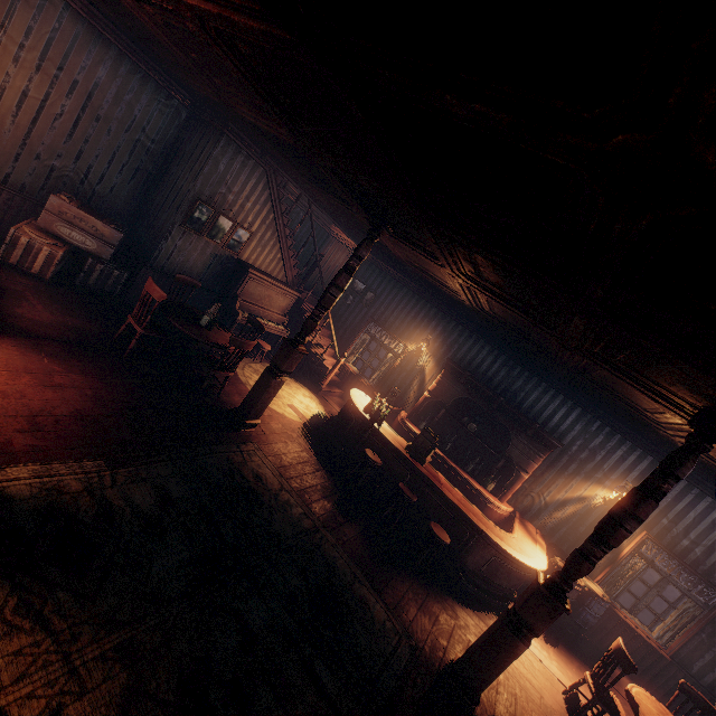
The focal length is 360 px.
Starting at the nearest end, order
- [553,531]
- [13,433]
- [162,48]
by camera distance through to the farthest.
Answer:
[13,433], [162,48], [553,531]

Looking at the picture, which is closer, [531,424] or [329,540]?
[329,540]

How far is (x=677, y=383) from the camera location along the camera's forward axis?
3.10m

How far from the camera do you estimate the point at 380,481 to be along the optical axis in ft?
22.9

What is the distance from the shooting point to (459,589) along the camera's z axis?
5910 millimetres

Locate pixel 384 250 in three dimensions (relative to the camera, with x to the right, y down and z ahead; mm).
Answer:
(587, -2411, 7996)

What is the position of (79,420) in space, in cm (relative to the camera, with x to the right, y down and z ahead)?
(-308, 69, 396)

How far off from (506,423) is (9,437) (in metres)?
8.42

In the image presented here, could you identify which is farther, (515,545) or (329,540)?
(515,545)

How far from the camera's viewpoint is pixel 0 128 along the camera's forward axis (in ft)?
18.0

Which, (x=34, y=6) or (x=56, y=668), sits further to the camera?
(x=34, y=6)

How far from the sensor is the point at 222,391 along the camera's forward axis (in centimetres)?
621

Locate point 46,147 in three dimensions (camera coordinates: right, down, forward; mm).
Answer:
(-5178, -3504, 5949)

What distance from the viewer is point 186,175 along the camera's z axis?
687 centimetres

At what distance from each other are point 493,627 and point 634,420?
14.3 ft

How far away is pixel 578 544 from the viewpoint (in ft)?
25.5

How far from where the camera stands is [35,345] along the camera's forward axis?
4.52m

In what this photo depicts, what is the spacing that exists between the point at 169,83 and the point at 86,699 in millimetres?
8499

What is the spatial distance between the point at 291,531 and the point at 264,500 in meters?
0.53

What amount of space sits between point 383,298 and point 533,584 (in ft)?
26.4

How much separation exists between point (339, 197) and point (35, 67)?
15.9 ft

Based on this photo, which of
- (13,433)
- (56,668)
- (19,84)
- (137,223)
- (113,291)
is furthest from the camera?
(137,223)

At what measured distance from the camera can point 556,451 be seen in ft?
26.9
